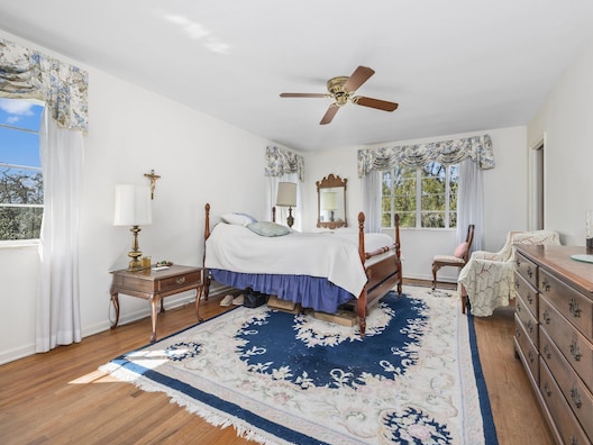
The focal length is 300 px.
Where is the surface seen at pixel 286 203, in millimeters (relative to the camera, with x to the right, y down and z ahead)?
(-135, -296, 4714)

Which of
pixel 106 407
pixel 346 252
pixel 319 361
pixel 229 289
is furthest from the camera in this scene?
pixel 229 289

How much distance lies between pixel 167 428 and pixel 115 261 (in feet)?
6.56

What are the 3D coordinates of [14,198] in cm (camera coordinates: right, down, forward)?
(-225, -20, 252)

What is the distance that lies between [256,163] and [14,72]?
9.83 feet

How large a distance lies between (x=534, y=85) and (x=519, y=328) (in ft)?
8.32

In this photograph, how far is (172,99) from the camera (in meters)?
3.57

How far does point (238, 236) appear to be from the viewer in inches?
141

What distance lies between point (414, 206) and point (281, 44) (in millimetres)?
3727

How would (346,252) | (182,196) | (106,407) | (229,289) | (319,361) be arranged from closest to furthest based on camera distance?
(106,407)
(319,361)
(346,252)
(182,196)
(229,289)

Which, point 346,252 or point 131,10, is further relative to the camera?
point 346,252

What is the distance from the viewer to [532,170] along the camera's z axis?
4.02 meters

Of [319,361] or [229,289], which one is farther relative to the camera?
[229,289]

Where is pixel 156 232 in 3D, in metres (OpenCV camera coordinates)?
(-1.57, 0.10, 3.49)

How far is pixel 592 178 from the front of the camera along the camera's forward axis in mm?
2152

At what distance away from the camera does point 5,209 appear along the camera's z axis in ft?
8.08

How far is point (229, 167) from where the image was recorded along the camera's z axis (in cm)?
443

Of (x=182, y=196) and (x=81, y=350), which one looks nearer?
(x=81, y=350)

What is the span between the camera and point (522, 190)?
4275 mm

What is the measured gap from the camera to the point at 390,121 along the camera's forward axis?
4155 millimetres

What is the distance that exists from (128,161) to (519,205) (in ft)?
17.2

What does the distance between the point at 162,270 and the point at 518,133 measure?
5.16 metres

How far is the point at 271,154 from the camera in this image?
5.13 m
